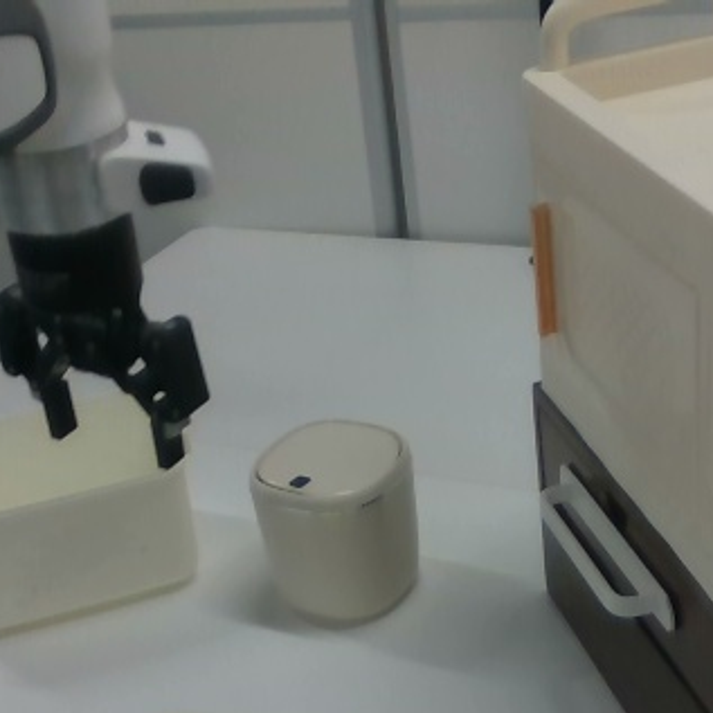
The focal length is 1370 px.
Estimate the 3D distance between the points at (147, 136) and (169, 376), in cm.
14.2
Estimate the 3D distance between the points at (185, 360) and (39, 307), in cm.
9.2
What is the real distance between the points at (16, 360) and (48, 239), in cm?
11.4
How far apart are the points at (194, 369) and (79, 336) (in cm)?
7.7
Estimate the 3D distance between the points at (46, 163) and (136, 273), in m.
0.10
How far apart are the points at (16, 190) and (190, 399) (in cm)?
16.3
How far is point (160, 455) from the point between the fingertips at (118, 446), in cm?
4.9
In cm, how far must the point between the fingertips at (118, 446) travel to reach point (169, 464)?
4.9
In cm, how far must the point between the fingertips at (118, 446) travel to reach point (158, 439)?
5.4
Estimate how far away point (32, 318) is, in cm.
87.3
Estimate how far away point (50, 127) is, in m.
0.75
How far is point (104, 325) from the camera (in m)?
0.84
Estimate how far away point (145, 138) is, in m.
0.80
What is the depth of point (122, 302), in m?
0.83
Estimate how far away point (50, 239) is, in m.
0.81
